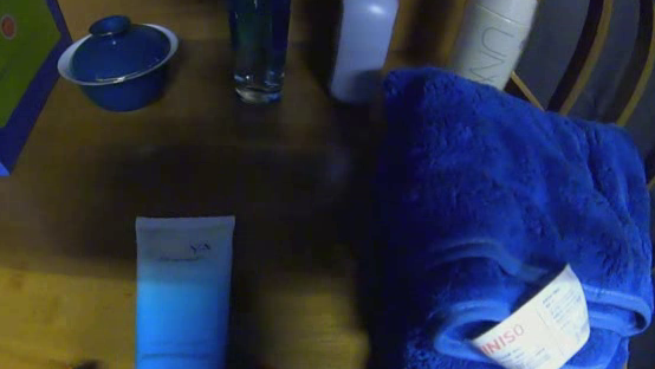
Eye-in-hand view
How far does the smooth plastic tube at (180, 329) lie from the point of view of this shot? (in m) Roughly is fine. About 0.12 meters.
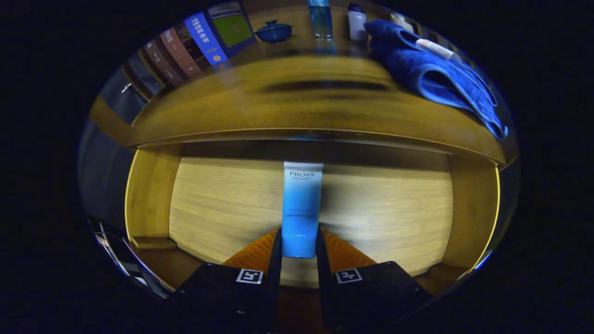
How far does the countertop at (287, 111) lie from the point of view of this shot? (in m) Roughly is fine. About 0.08 meters.
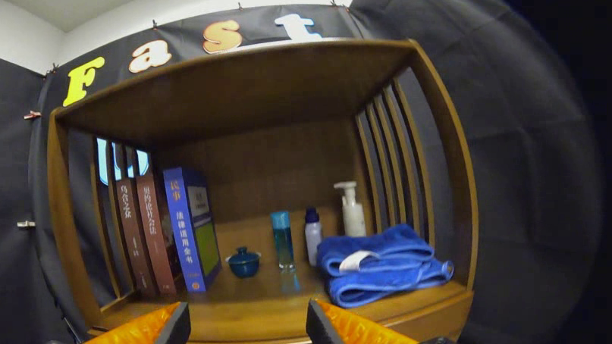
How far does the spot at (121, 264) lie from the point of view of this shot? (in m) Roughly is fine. About 0.33 meters.
